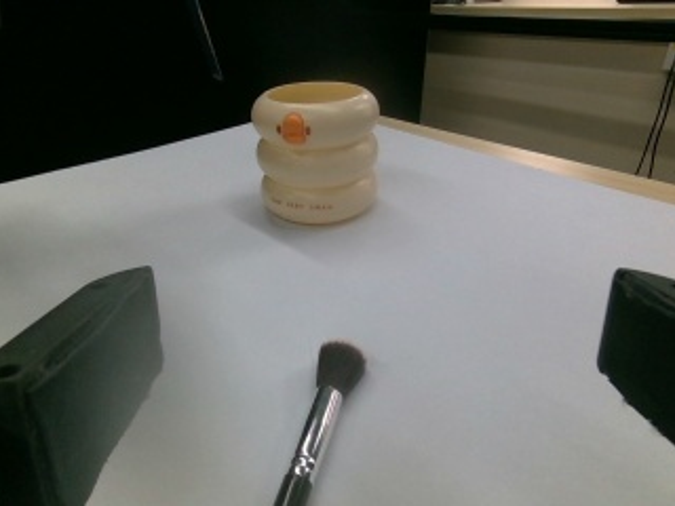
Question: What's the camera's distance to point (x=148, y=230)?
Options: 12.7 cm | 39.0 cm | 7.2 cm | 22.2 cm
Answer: 39.0 cm

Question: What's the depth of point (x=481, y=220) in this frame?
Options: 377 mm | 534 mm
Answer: 377 mm

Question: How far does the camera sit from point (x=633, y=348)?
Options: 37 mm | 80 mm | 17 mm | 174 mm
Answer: 80 mm

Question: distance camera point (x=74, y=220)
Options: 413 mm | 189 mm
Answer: 413 mm

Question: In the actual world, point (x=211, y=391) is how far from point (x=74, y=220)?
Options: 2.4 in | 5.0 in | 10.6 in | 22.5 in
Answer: 10.6 in

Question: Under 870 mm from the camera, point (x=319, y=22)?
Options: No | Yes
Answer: No

